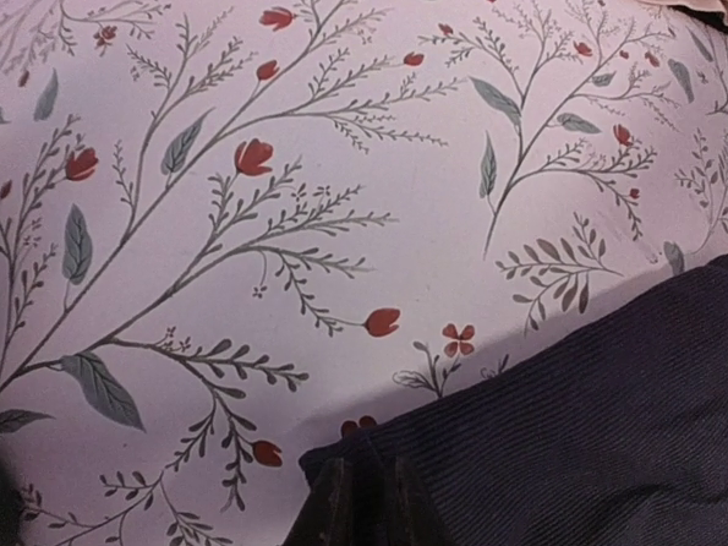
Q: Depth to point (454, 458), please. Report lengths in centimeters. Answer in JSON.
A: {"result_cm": 10.9}
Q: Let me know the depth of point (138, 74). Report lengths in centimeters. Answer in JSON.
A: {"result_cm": 14.9}
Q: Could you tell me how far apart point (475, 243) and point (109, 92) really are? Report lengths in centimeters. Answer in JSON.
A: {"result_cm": 16.4}
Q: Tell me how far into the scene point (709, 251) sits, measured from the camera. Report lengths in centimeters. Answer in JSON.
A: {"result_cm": 15.5}
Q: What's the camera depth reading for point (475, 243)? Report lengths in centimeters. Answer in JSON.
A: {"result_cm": 14.4}
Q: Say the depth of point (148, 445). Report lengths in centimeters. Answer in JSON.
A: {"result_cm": 11.8}
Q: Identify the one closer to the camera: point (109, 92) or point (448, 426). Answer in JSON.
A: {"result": "point (448, 426)"}
